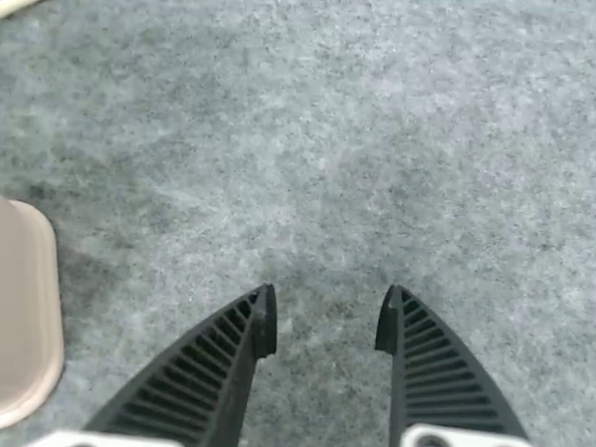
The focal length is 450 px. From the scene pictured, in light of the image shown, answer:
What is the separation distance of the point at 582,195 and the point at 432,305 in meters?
0.084

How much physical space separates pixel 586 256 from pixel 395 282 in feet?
0.258

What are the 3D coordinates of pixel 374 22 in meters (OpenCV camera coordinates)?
(0.036, -0.093, 0.210)

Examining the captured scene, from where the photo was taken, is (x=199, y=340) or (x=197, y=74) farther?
(x=197, y=74)

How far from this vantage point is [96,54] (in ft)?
0.606

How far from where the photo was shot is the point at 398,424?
0.083 meters

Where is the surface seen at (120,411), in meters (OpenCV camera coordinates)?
(-0.031, 0.033, 0.080)

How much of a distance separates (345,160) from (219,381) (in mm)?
110

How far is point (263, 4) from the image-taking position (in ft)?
0.674

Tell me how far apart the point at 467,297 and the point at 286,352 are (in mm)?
69

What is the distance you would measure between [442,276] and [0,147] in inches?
6.61

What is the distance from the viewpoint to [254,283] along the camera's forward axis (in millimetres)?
157

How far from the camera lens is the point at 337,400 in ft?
0.479

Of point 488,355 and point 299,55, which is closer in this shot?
point 488,355

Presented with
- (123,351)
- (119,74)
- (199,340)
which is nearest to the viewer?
(199,340)

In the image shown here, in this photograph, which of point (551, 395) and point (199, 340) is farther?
point (551, 395)

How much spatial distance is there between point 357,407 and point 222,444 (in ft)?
0.232

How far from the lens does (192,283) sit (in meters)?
0.154

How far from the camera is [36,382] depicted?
131 millimetres

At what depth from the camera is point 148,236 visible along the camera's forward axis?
0.159 m

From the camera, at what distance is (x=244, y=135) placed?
0.178 metres

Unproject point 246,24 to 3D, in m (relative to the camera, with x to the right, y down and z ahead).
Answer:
(-0.023, -0.088, 0.200)

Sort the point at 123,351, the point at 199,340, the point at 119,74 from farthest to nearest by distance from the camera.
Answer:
the point at 119,74, the point at 123,351, the point at 199,340
